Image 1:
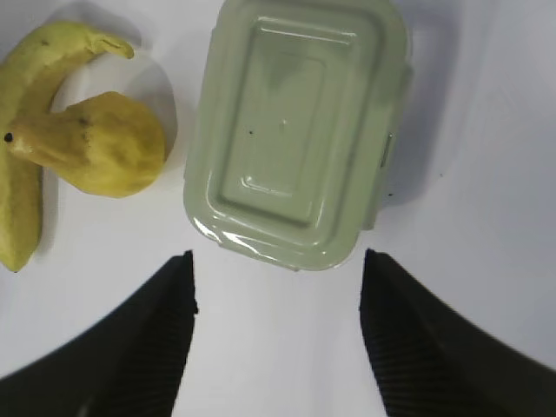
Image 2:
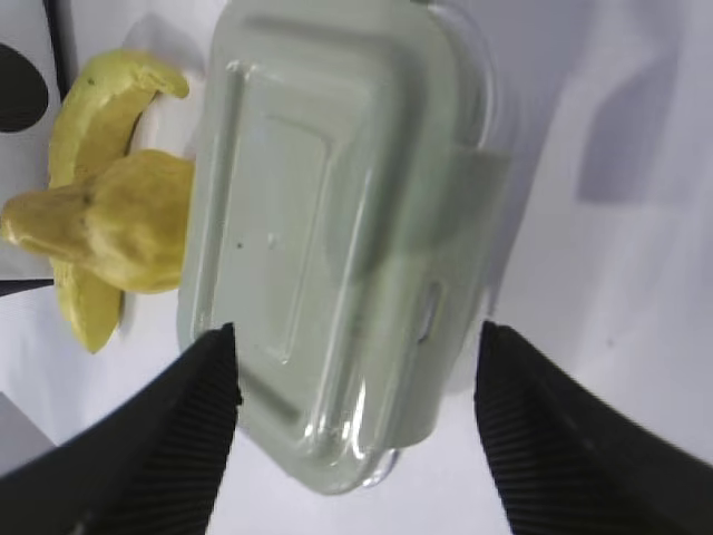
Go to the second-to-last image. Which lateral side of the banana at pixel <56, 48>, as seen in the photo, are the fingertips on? right
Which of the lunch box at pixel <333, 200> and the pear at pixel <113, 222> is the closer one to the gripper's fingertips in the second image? lunch box
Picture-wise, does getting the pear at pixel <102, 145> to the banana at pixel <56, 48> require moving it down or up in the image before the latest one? up
